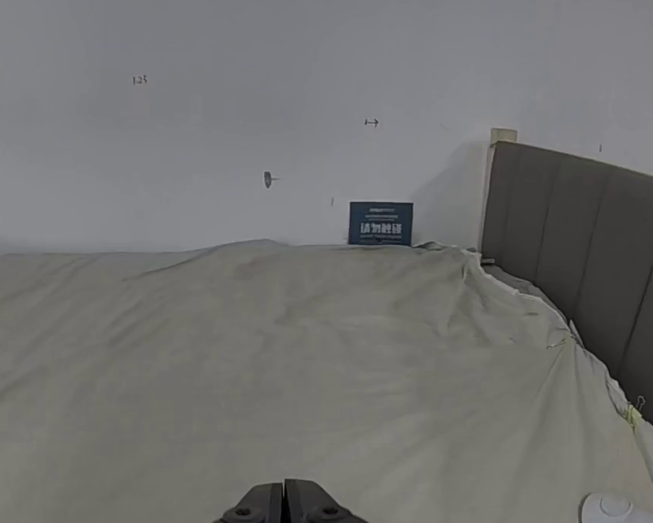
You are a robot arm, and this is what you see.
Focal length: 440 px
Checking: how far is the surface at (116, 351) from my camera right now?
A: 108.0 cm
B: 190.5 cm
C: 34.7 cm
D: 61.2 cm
D
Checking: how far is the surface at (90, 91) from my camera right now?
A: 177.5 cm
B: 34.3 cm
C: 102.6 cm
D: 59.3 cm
C
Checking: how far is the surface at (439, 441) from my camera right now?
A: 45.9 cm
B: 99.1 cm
A
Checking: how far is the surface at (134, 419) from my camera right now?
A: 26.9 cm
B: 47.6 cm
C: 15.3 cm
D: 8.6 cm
B
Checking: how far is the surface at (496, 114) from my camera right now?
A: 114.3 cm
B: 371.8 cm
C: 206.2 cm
A
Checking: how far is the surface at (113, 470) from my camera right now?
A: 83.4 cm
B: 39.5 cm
B
